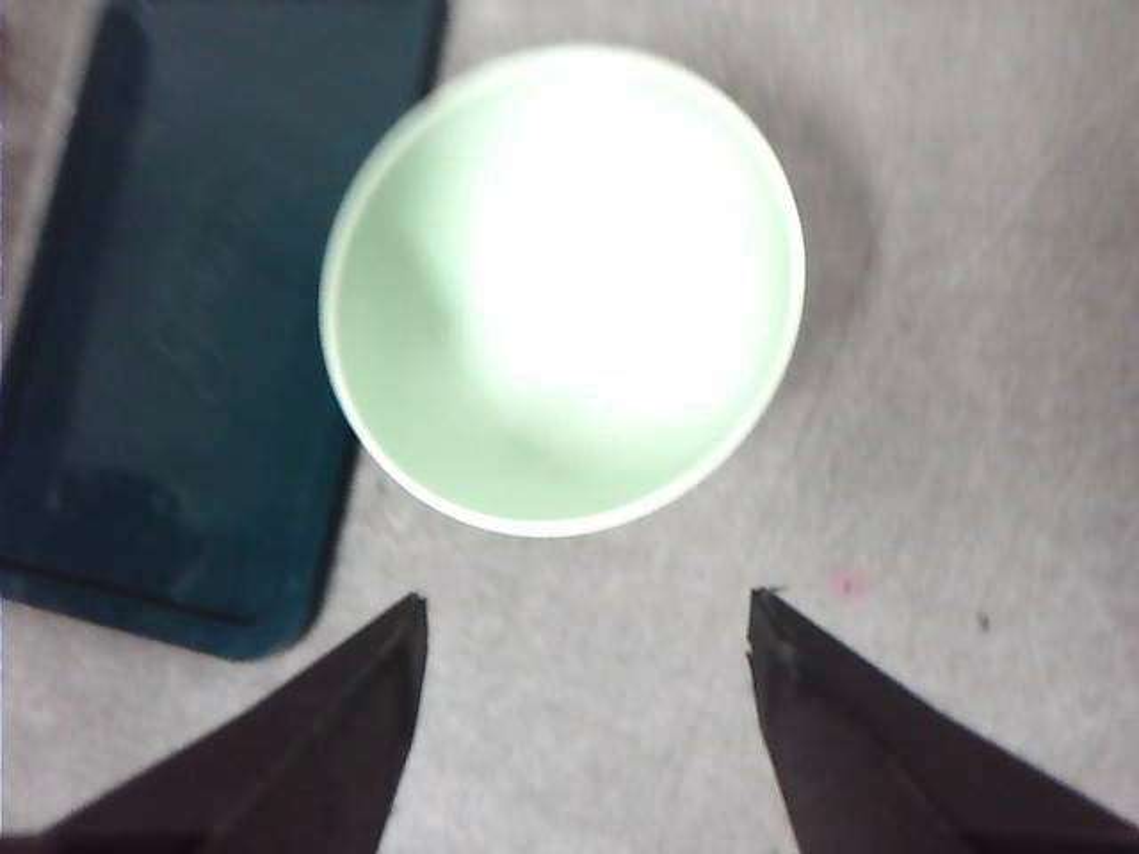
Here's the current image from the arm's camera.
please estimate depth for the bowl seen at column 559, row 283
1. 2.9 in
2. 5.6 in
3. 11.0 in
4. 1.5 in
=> 3
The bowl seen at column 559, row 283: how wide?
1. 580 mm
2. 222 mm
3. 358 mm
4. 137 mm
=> 4
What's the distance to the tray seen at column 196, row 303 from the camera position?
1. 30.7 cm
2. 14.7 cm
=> 1
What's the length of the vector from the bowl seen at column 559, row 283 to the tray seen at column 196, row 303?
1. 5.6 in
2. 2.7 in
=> 1
